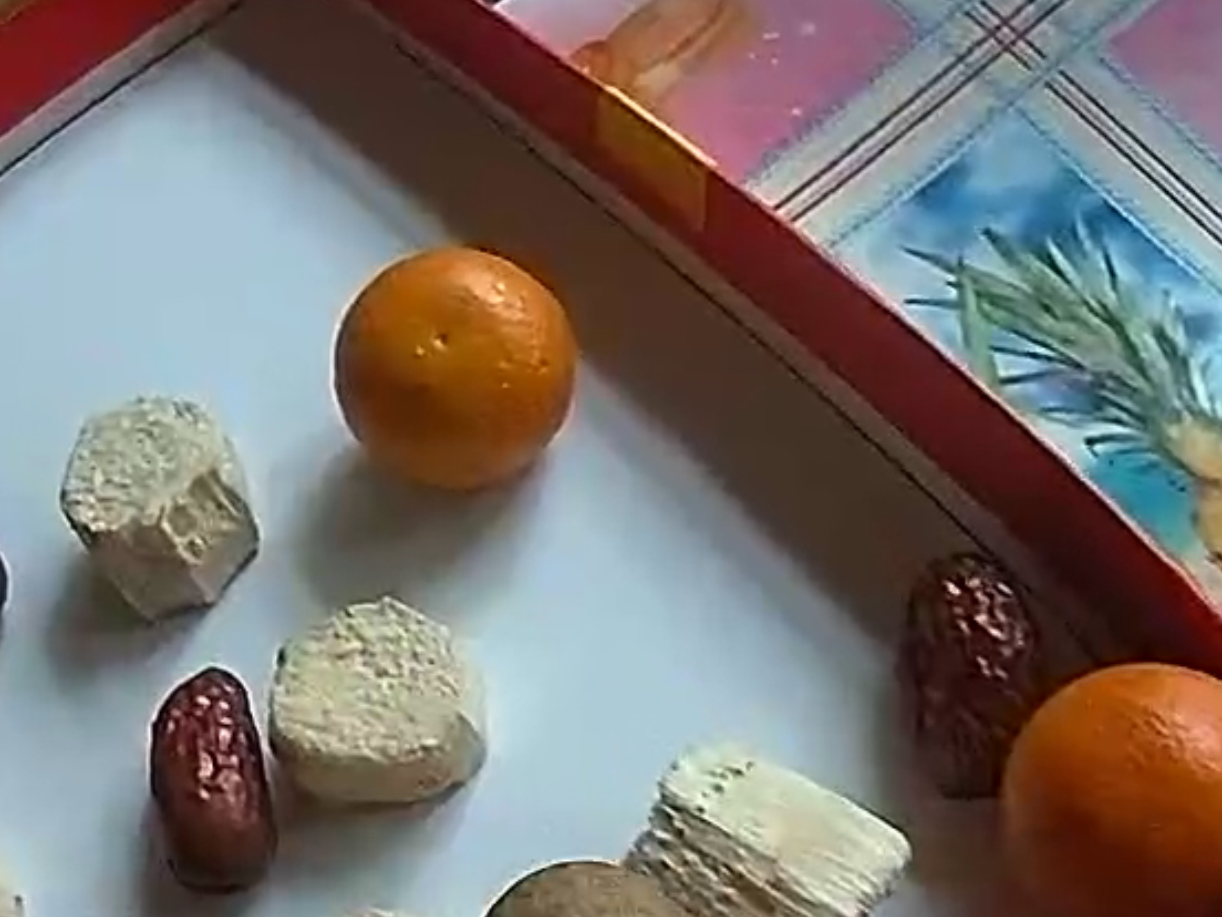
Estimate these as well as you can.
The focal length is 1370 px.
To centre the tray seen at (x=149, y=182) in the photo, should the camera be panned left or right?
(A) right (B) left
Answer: B
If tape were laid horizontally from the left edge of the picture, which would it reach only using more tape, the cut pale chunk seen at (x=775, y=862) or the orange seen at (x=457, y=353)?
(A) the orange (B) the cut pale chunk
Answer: B
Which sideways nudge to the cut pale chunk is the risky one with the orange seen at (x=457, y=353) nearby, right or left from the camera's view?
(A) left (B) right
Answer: A
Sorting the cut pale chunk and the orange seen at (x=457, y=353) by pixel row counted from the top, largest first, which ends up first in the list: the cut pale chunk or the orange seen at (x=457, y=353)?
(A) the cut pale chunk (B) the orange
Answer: A
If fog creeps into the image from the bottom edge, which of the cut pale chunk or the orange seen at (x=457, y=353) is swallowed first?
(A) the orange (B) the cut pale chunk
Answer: B
